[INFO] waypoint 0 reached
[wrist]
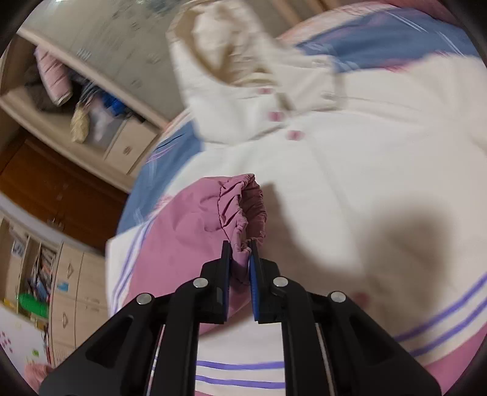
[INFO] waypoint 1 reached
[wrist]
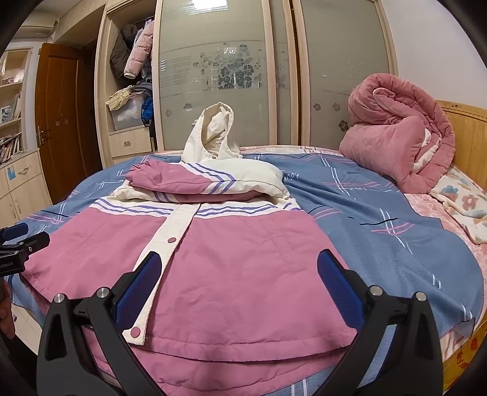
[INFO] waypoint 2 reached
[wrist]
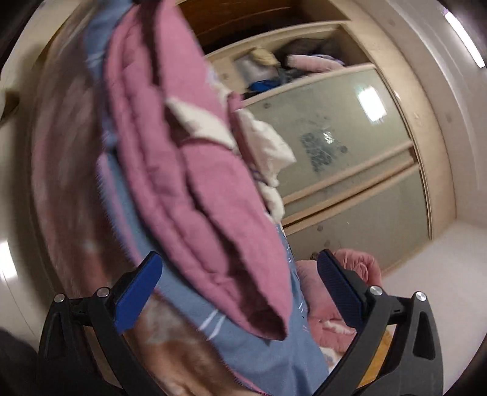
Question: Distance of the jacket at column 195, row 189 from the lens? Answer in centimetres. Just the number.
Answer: 17.5

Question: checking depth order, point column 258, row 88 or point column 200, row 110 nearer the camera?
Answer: point column 200, row 110

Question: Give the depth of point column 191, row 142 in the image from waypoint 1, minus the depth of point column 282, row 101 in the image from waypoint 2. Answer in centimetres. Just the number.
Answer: -57.2

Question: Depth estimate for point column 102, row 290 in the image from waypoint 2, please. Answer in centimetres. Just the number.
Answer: 6.1

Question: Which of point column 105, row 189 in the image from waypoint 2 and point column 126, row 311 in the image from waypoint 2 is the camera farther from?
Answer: point column 105, row 189 in the image from waypoint 2

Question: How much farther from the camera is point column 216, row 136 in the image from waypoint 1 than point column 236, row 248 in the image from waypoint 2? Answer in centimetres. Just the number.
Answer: 54.7

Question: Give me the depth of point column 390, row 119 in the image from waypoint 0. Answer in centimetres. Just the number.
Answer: 15.0

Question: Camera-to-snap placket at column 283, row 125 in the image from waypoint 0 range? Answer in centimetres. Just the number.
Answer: 24.5

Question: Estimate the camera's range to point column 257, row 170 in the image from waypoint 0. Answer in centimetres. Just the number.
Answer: 24.6

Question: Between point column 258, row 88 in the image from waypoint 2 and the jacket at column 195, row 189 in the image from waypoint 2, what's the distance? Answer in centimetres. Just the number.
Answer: 140.3

